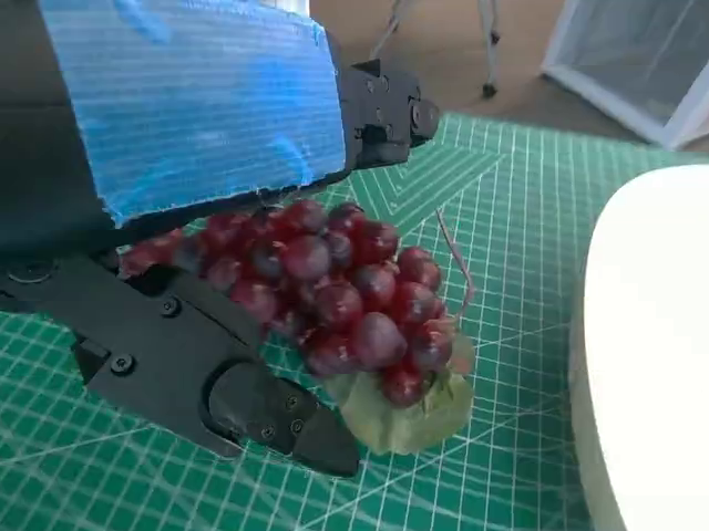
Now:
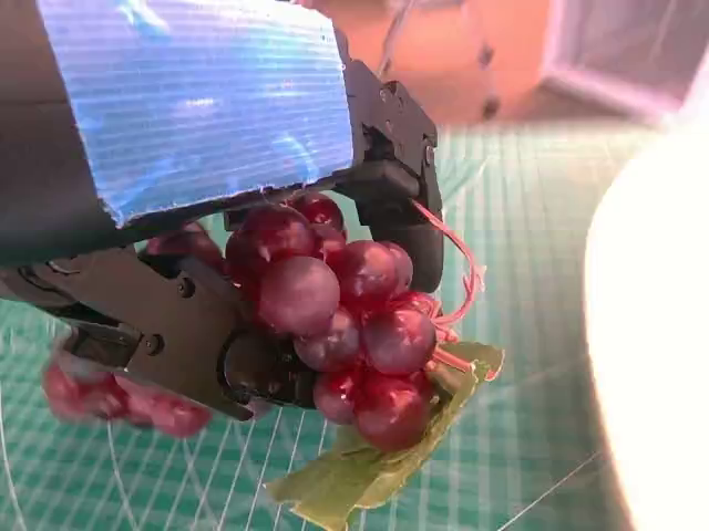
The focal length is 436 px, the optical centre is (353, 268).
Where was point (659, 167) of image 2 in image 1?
[646, 185]
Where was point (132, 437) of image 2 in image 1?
hidden
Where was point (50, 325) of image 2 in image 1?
hidden
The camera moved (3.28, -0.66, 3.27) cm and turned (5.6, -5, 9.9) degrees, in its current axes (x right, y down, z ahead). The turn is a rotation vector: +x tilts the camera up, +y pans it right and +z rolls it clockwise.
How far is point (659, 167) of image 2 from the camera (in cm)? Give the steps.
Same point in image 1: (646, 185)
Lens distortion: small
With the camera's turn undone = (646, 185) rotated by (-5.6, 5, -9.9) degrees = (682, 170)
Disparity in x = 682 − 659 = 23 px
Pixels from centre = 682 − 353 = 329 px
Depth = (focal length × move right − pixels from centre × move ahead) / disparity = (436 × 3.28 − 329 × 3.27) / 23 = (1430.08 − 1075.83) / 23 = 354.25 / 23 = 15.4 cm
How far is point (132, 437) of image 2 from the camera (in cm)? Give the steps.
Same point in image 1: hidden, so can't triangulate
Depth ≈ 17.5 cm
